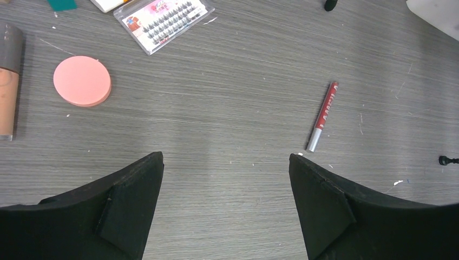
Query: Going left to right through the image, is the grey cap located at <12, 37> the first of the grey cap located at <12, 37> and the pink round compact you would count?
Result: yes
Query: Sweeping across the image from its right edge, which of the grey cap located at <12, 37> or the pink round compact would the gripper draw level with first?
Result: the pink round compact
